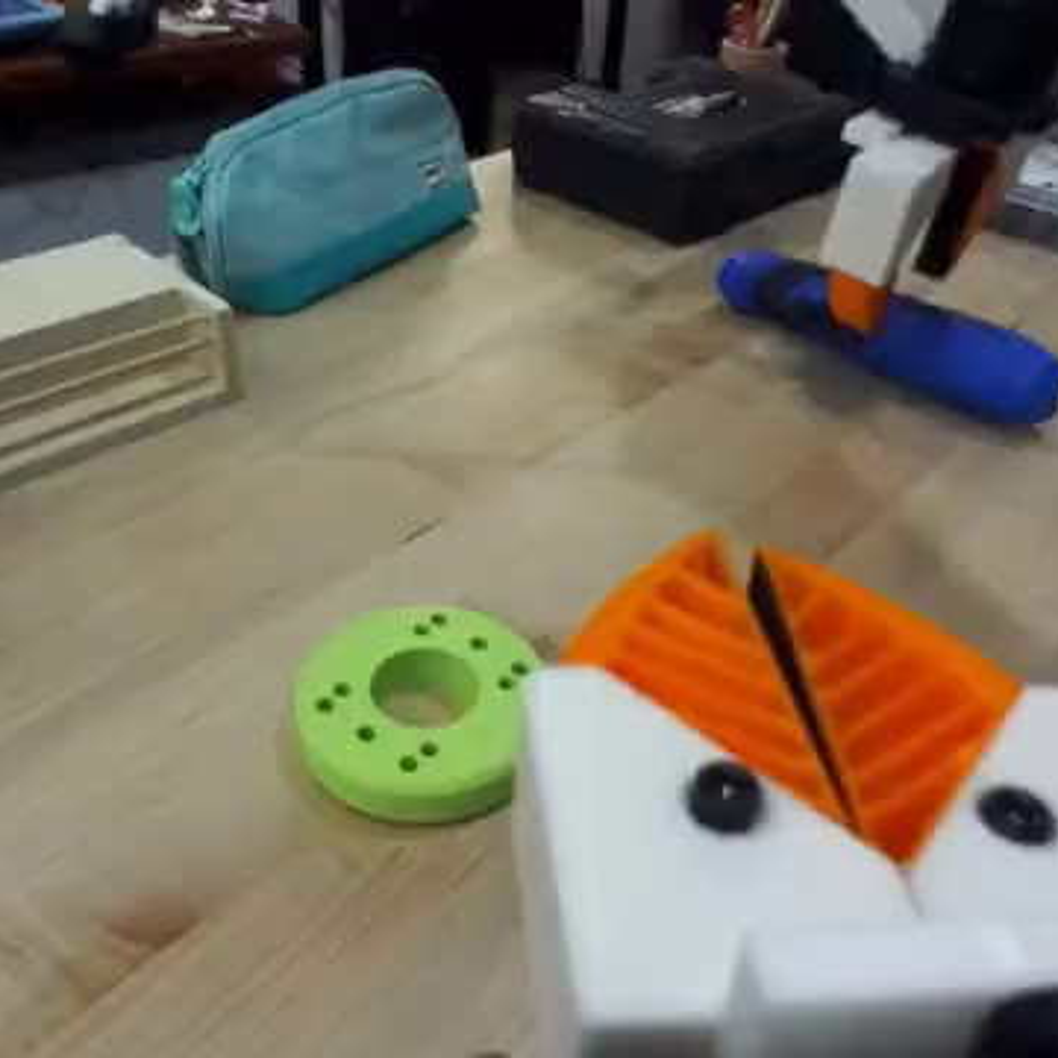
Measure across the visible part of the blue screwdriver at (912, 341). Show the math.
True size ≈ 4.3 cm
Edge pixels: (898, 384), (924, 306)
Size in pixels = √((924 - 898)² + (384 - 306)²) = 82 px
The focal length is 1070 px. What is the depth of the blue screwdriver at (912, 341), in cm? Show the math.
Distance from the camera = focal length · true size / size in pixels = 1070 · 4.3 / 82 = 56.1 cm
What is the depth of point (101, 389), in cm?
51.1
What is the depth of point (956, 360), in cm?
55.3
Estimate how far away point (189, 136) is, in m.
1.515
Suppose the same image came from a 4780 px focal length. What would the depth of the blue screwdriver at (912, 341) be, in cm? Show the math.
Distance from the camera = focal length · true size / size in pixels = 4780 · 4.3 / 82 = 250.7 cm
